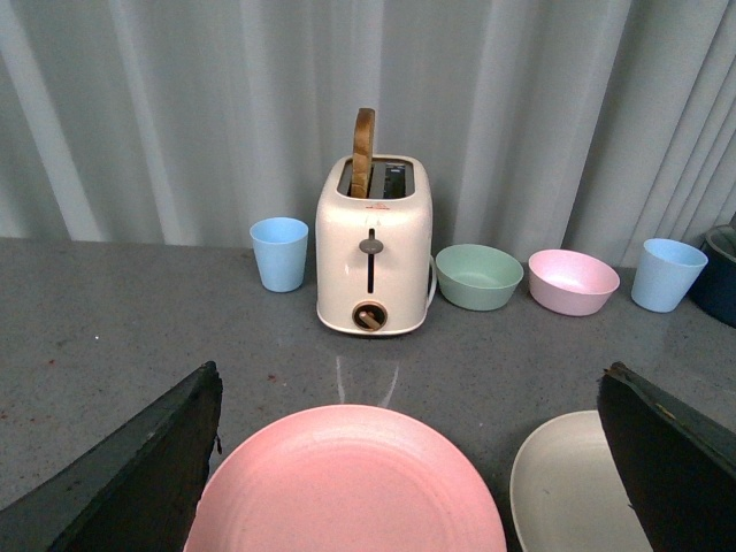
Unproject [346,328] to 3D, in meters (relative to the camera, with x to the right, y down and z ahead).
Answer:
(-0.024, 0.053, 0.540)

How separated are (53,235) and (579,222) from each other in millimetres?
879

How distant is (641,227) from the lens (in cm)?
69.0

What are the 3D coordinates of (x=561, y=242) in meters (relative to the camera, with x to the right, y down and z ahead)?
(0.306, -0.064, 0.722)

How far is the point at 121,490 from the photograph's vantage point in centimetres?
6.3

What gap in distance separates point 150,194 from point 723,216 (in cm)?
88.2

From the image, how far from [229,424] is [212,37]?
49.1 centimetres

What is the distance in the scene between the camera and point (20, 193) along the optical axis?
74.3 centimetres

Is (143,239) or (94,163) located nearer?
(94,163)

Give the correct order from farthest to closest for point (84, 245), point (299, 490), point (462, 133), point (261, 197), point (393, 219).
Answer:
1. point (84, 245)
2. point (261, 197)
3. point (462, 133)
4. point (393, 219)
5. point (299, 490)

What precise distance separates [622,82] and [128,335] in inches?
27.95

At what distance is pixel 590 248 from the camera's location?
2.373 ft

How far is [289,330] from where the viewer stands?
1.884ft

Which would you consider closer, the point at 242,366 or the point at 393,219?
the point at 393,219

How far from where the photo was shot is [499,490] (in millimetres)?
392

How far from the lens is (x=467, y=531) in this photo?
333mm

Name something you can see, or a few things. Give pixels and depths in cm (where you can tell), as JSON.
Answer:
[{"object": "beige-grey plate", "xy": [569, 484]}, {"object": "pink plate", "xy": [346, 484], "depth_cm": 39.2}]

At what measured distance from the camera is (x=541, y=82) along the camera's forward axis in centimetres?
60.4
